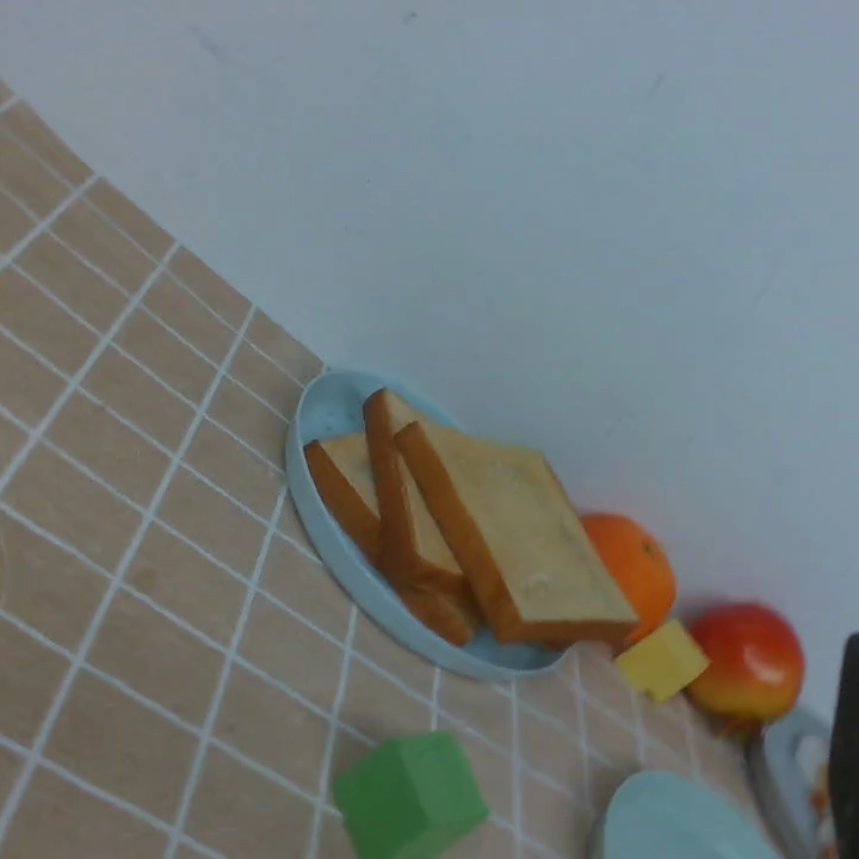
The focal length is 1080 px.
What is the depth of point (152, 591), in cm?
37.6
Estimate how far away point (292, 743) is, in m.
0.380
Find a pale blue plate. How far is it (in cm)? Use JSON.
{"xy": [669, 821], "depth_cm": 53.1}
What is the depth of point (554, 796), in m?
0.481
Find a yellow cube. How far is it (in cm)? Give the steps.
Pixel: (663, 663)
Endpoints: (631, 685), (695, 641)
Size in the image = sqrt((695 - 631)**2 + (685 - 641)**2) = 78 px
Real size ~ 4.5 cm
Depth = focal length * real size / size in the image = 1080 * 4.5 / 78 = 62.3 cm
